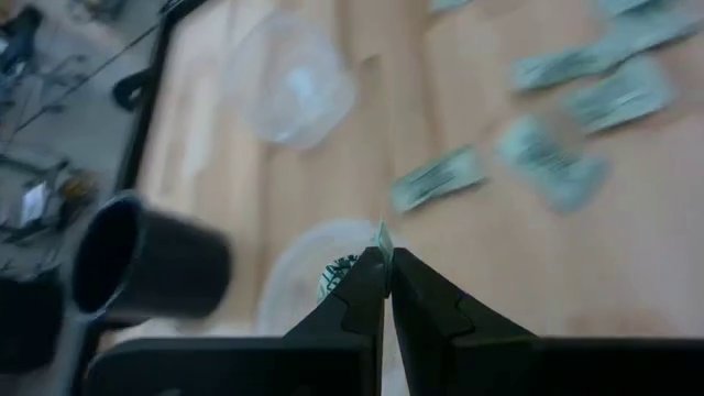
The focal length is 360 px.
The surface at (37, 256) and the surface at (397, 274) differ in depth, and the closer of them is the surface at (397, 274).
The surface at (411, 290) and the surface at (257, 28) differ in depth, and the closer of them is the surface at (411, 290).
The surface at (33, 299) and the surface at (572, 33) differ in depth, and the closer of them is the surface at (572, 33).
